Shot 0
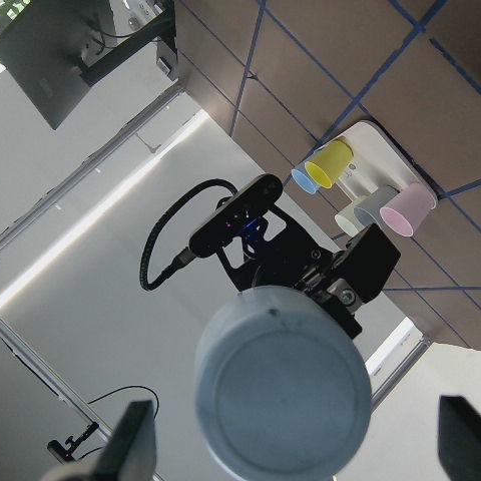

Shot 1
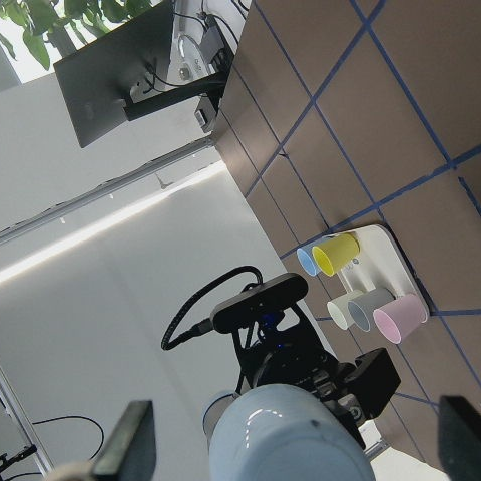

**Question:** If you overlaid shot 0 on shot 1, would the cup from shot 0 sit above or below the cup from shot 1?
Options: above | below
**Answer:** above

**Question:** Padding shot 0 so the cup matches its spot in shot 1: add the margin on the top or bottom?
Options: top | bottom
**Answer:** top

